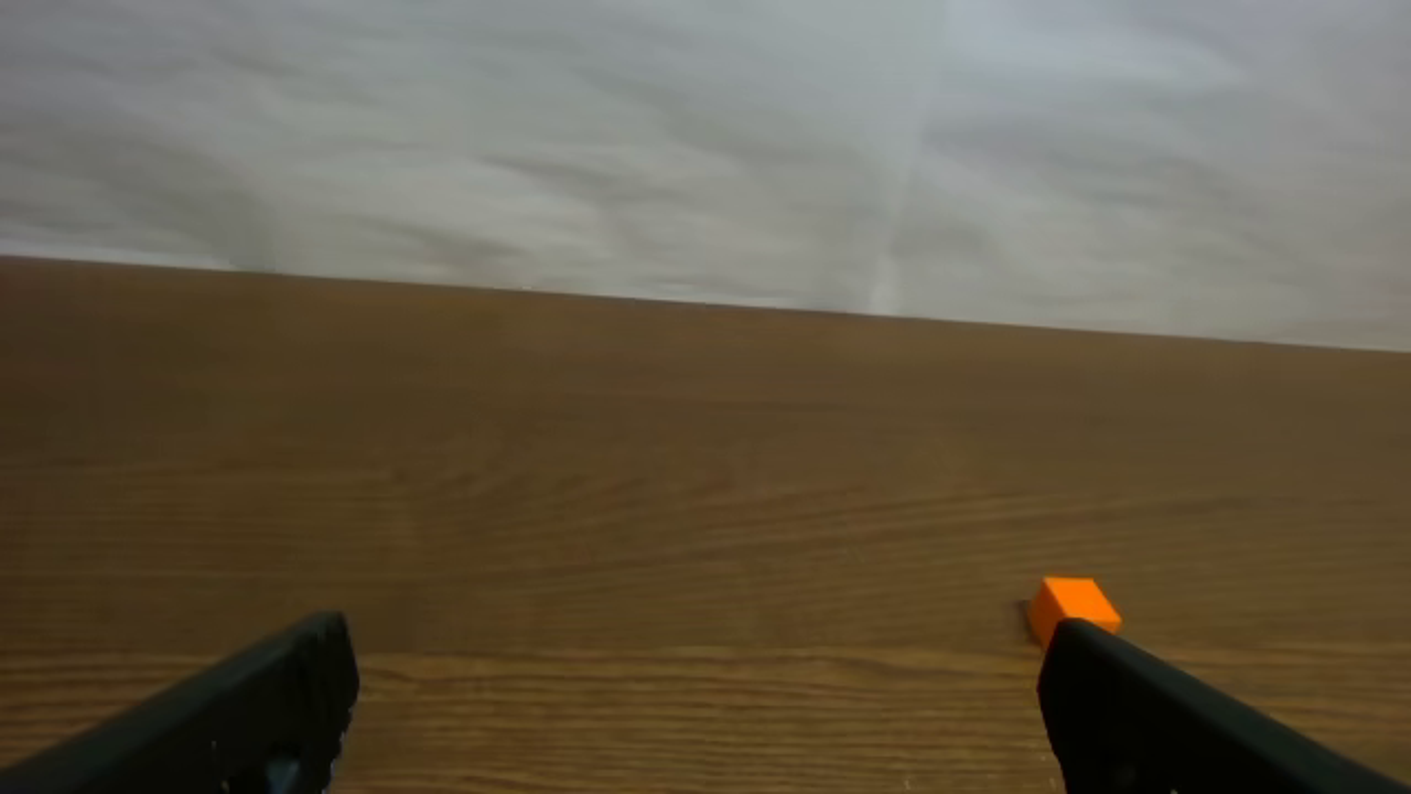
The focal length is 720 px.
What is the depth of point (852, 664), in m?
0.316
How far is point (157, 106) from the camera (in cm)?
52.4
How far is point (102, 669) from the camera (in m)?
0.272
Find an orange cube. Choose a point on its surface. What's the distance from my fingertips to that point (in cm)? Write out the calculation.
Where the fingertips would meet: at (691, 663), depth ≈ 9.6 cm
Orange cube: at (1070, 596), depth ≈ 33.1 cm
Ahead = object depth - fingertip depth = 33.1 - 9.6 = 23.5 cm
Right of the fingertips ≈ 17.7 cm
Down from the fingertips ≈ 5.6 cm
Distance = √(ahead² + right² + down²) = √(23.5² + 17.7² + 5.6²) = 29.9 cm
